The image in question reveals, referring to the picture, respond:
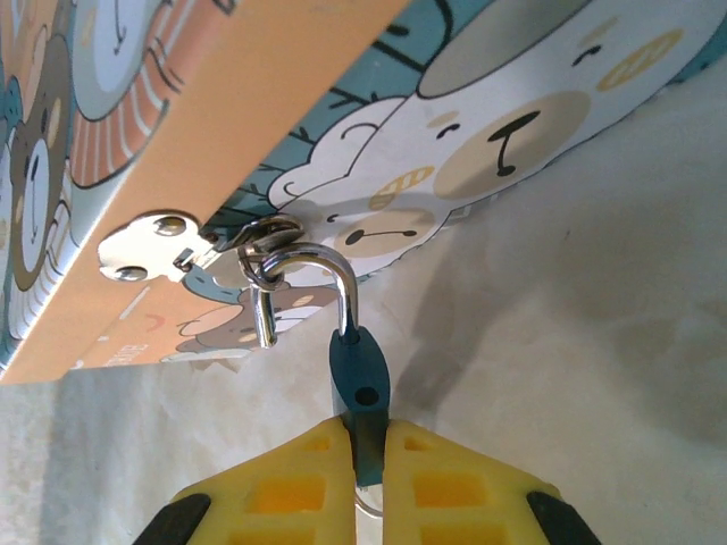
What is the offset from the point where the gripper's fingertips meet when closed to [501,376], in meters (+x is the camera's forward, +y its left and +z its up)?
(0.003, -0.029, 0.014)

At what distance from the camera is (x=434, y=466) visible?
0.072 m

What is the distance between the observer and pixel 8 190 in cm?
10.4

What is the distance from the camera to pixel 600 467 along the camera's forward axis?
0.082 metres

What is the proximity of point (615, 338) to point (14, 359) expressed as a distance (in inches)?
4.68

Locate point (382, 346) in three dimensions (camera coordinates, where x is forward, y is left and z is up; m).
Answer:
(0.119, -0.005, -0.019)

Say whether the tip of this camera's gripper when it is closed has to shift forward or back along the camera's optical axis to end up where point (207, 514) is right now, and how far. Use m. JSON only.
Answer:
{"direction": "back", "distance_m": 0.034}

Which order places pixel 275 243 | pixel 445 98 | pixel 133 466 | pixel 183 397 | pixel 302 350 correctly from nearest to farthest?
1. pixel 445 98
2. pixel 275 243
3. pixel 302 350
4. pixel 183 397
5. pixel 133 466

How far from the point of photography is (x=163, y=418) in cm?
20.8

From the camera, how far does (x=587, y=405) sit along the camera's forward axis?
84 millimetres

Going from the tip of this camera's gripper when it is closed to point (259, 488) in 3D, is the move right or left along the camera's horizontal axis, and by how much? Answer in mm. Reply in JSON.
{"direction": "left", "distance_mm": 17}

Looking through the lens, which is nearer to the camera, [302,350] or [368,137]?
[368,137]

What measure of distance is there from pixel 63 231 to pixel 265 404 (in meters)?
0.101

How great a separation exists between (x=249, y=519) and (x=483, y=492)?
3.5 centimetres

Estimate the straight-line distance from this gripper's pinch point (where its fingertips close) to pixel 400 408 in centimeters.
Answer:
2.3

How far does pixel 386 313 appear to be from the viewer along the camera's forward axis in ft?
0.390

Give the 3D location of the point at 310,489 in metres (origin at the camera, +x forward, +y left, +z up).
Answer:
(0.072, 0.009, -0.034)

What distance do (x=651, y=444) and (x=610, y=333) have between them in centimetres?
2.0

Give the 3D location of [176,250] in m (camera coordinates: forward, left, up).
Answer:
(0.069, 0.029, 0.004)

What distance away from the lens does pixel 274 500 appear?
0.072 meters

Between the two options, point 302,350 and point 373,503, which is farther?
point 302,350

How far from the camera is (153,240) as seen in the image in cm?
6.4

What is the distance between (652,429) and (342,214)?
66 mm

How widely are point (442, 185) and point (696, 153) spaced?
0.043 m

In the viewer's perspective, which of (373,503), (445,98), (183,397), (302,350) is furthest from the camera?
(183,397)

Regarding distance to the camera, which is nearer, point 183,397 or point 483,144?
point 483,144

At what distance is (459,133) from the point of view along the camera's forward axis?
0.231ft
